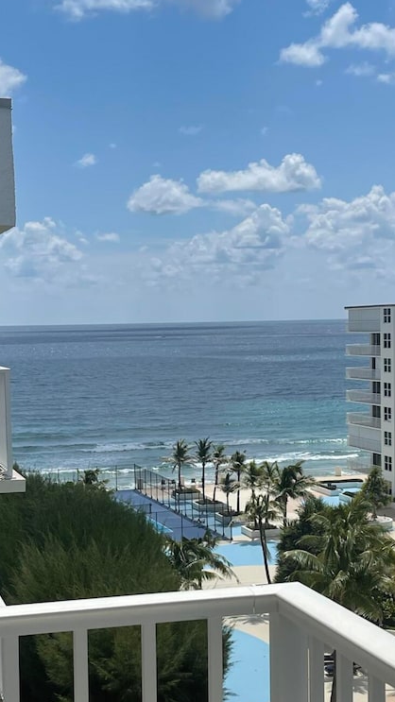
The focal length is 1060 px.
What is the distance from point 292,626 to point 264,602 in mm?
64

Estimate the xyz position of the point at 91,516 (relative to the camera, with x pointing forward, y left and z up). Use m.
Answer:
(22.69, 2.28, -3.55)

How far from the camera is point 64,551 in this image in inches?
774

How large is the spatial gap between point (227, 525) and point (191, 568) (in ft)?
54.0

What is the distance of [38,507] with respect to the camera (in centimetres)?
2349

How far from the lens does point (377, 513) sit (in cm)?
4864

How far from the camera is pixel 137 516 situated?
2305 cm

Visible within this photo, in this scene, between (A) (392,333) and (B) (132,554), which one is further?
(A) (392,333)

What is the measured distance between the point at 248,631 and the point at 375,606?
742 cm

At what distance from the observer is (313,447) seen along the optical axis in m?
74.3

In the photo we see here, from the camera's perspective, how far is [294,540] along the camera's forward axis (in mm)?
35256

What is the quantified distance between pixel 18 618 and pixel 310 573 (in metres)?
20.8

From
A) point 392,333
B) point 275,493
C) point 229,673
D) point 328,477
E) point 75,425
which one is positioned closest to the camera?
point 229,673

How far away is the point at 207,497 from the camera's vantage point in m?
53.4

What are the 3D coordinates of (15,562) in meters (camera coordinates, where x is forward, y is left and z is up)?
(21.94, 3.78, -4.39)

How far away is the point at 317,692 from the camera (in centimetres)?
167

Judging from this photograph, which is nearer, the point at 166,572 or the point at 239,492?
the point at 166,572

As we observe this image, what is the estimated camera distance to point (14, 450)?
6720 cm

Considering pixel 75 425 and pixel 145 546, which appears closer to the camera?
pixel 145 546

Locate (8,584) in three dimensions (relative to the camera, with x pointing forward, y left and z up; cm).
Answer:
(2168, 387, -479)

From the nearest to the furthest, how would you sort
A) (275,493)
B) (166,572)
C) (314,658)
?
1. (314,658)
2. (166,572)
3. (275,493)

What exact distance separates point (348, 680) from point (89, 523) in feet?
69.3

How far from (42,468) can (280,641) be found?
6490cm
